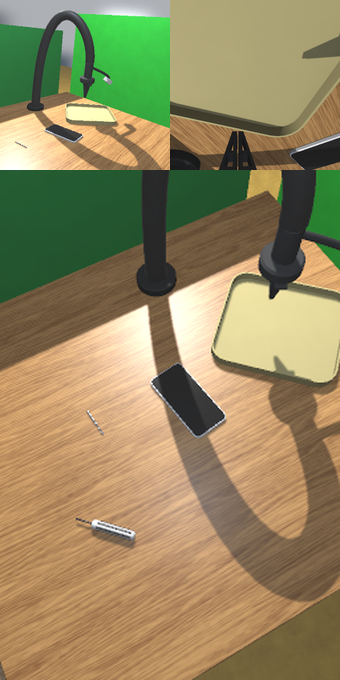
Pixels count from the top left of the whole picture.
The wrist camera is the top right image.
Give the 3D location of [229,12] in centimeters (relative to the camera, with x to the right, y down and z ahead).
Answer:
(-2.6, -7.4, 17.0)

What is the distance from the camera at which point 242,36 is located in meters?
0.187

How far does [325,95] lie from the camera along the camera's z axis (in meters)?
0.219

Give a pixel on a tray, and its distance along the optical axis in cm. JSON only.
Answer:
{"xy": [247, 57], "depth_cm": 20.2}

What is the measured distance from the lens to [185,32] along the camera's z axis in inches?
7.10

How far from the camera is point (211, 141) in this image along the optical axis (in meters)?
0.304

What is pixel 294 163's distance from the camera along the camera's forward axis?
352 mm

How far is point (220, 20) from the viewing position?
175 mm

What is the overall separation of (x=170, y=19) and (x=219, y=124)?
154mm

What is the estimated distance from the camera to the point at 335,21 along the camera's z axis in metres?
0.182

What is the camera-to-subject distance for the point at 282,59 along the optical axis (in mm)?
205

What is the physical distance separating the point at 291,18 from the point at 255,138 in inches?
8.18

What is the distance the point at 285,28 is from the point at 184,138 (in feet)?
0.828

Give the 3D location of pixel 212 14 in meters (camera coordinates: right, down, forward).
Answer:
(-0.044, -0.072, 0.171)
